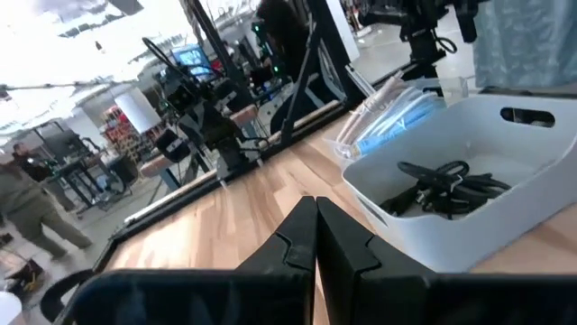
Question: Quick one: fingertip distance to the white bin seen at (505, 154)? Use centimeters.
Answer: Around 33.9 cm

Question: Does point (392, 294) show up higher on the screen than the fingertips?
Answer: No

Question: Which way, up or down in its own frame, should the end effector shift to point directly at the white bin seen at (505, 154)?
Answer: Down

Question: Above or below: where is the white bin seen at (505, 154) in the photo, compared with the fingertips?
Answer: Above

